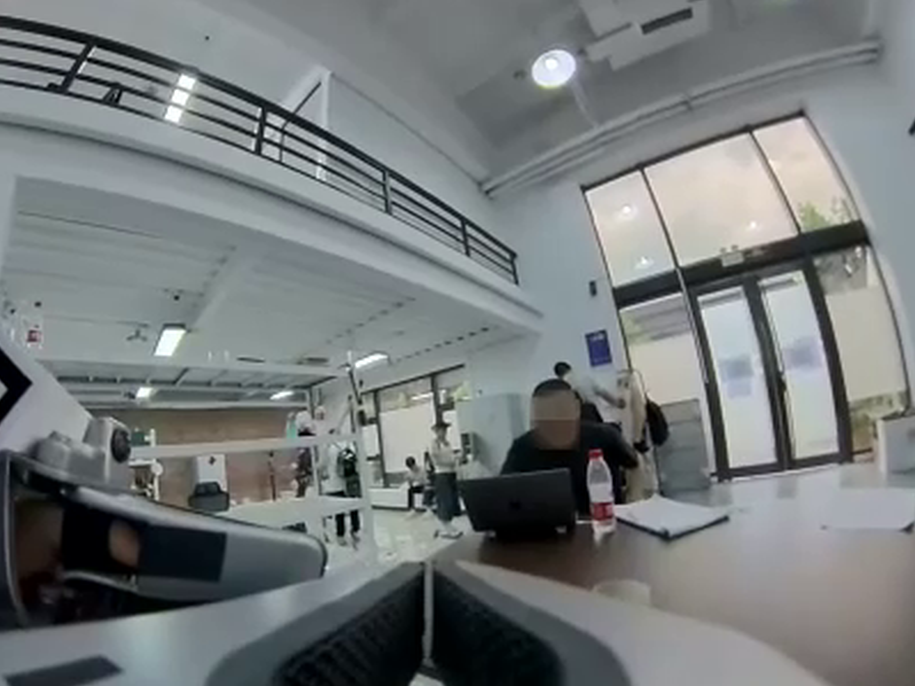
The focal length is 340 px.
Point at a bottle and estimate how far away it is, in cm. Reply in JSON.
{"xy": [599, 478], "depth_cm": 85.5}
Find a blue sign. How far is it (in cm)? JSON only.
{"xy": [599, 352], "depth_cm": 403.9}
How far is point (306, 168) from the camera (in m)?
2.56
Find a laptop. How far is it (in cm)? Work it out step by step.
Location: (517, 503)
Opposite edges: (466, 512), (573, 500)
Span in pixels = √((573 − 466)² + (512 − 500)²) = 108 px
Real span ≈ 29.1 cm
Depth = focal length × real span ÷ span in pixels = 340 × 29.1 ÷ 108 = 91.6 cm
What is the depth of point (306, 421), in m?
2.22
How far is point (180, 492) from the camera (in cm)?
471.6
